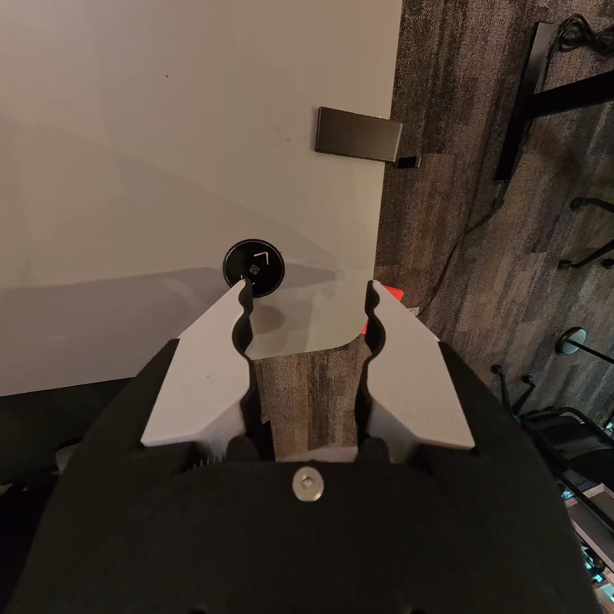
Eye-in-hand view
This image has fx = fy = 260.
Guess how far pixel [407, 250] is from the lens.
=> 133.5 cm
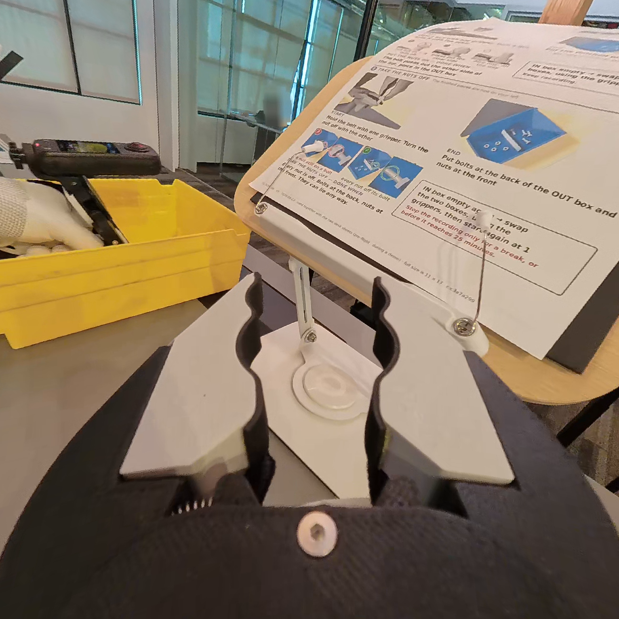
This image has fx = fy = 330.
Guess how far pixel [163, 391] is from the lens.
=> 7.9 cm
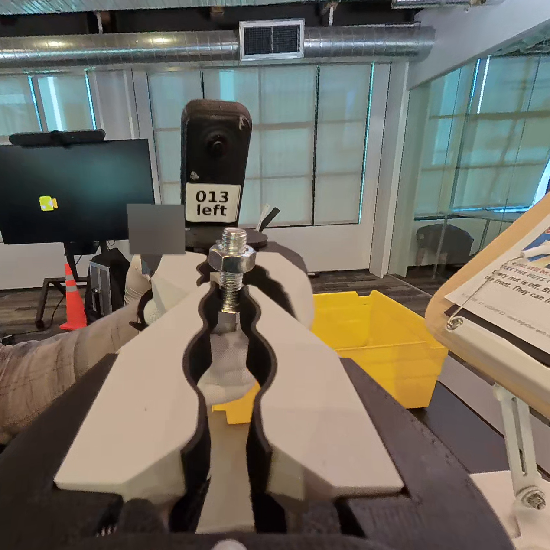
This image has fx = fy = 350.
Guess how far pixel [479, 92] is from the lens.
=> 535.7 cm
